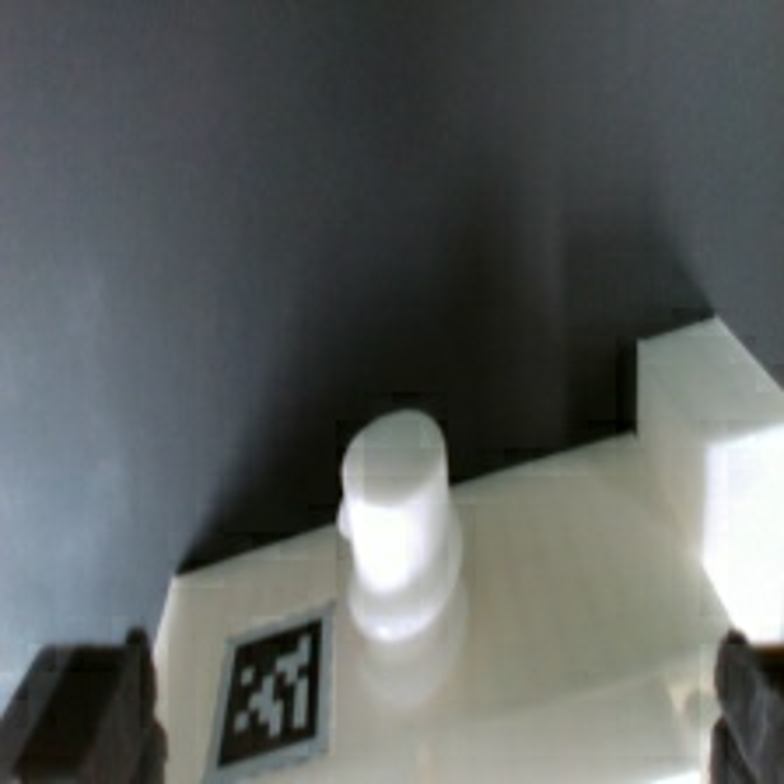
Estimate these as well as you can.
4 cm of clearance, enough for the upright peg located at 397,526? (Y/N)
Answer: Y.
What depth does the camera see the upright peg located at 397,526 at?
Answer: 9.8 cm.
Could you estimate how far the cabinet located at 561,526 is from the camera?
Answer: 12.7 cm.
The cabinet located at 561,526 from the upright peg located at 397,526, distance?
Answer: 4.8 cm.
